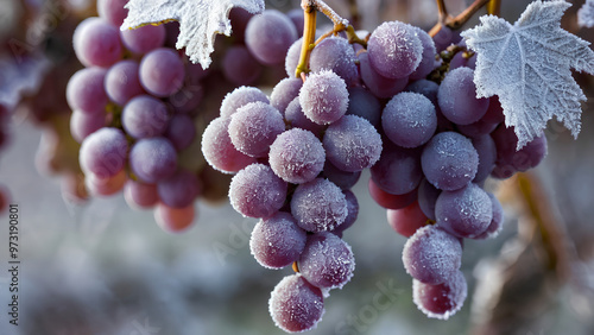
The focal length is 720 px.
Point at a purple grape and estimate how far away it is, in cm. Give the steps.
Location: (257, 191)
Endpoints: (229, 188), (285, 195)
Span in the image = sqrt((285 - 229)^2 + (195 - 188)^2) = 56 px
Actual span ≈ 1.7 cm
Depth = focal length * actual span / span in the image = 720 * 1.7 / 56 = 21.9 cm
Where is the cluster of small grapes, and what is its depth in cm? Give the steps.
Location: (437, 157)
Endpoints: (418, 29), (456, 309)
Span in the image = sqrt((456 - 418)^2 + (309 - 29)^2) = 283 px
Actual span ≈ 9.0 cm
Depth = focal length * actual span / span in the image = 720 * 9.0 / 283 = 22.9 cm
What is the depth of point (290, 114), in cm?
22.1
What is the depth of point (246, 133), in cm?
20.9
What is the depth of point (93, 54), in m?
0.297
